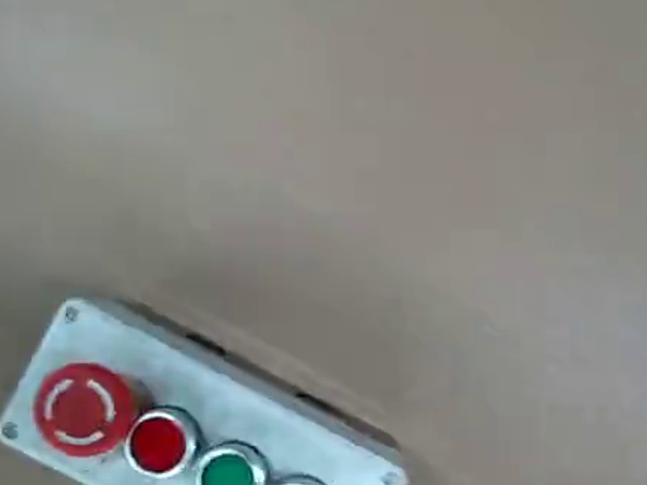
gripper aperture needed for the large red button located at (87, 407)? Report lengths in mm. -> Best guess: 39 mm.
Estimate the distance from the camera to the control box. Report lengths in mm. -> Around 240 mm.
